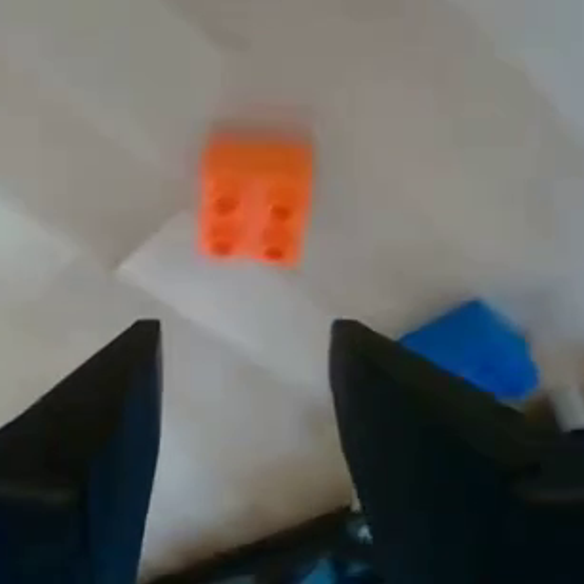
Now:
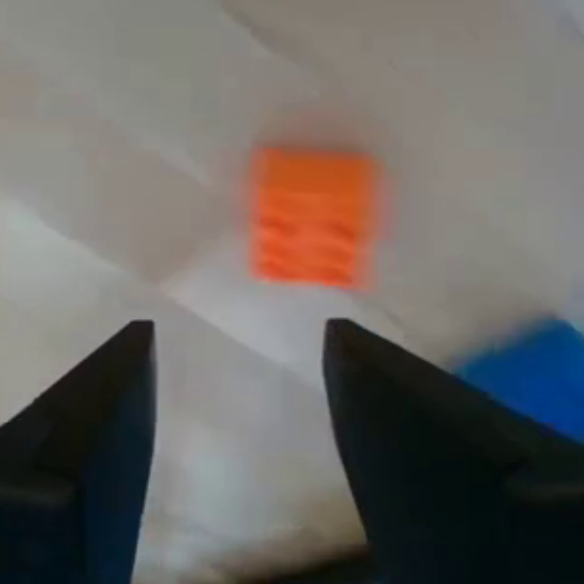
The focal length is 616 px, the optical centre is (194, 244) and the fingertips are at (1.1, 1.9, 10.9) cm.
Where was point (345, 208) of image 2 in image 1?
[286, 192]
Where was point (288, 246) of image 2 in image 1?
[234, 227]
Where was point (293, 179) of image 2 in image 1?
[238, 164]
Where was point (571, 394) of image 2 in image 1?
[485, 363]
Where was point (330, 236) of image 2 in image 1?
[272, 218]
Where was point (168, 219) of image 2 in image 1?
[122, 202]
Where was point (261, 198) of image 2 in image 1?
[209, 182]
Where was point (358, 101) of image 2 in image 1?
[294, 95]
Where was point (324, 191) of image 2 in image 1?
[266, 175]
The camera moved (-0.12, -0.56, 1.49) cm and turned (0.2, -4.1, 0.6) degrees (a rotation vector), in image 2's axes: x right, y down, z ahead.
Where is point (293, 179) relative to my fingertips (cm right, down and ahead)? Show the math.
Match in image 1: (238, 164)
Lens distortion: small
With the camera's turn undone = (238, 164) rotated by (-0.2, 4.1, -0.6) degrees = (282, 165)
Disparity in y = 165 - 179 = -14 px
Pixels from centre = 165 - 244 = -79 px
Depth = (focal length * move down - pixels from centre * move ahead) / disparity = (616 * (-0.56) - (-79) * 1.49) / (-14) = (-344.96 - (-117.71)) / (-14) = -227.25 / (-14) = 16.2 cm
Right of the camera = (x - centre x) * depth / focal length = (293 - 194) * 16.2 / 616 = 2.6 cm
Down from the camera = (y - centre y) * depth / focal length = (179 - 244) * 16.2 / 616 = -1.7 cm
From the fingertips = (right, down, depth) - fingertips = (2.6, -1.7, 16.2) - (1.1, 1.9, 10.9) = (1.5, -3.6, 5.3) cm
Is that point where the fingertips would close? no
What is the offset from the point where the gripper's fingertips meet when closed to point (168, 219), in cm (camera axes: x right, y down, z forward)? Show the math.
Match in image 1: (122, 202)
Lens distortion: small
With the camera's turn undone = (122, 202) rotated by (-0.2, 4.1, -0.6) degrees = (166, 205)
Disparity in y = 205 - 219 = -14 px
Pixels from centre = 205 - 244 = -39 px
Depth = (focal length * move down - pixels from centre * move ahead) / disparity = (616 * (-0.56) - (-39) * 1.49) / (-14) = (-344.96 - (-58.11)) / (-14) = -286.85 / (-14) = 20.5 cm
Right of the camera = (x - centre x) * depth / focal length = (168 - 194) * 20.5 / 616 = -0.9 cm
Down from the camera = (y - centre y) * depth / focal length = (219 - 244) * 20.5 / 616 = -0.8 cm
From the fingertips = (right, down, depth) - fingertips = (-0.9, -0.8, 20.5) - (1.1, 1.9, 10.9) = (-2.0, -2.7, 9.6) cm
Is that point where the fingertips would close? no
